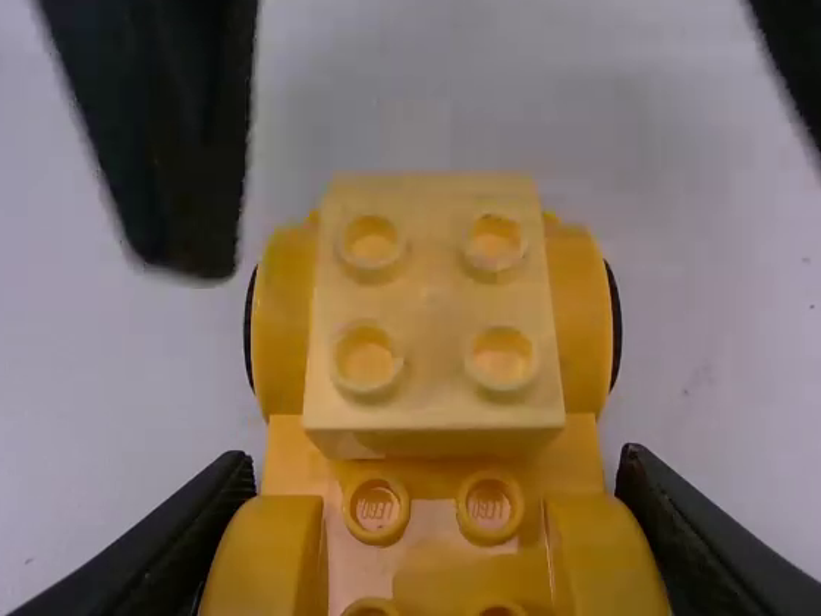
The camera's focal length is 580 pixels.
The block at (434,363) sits 3 centimetres from the gripper's fingertips.
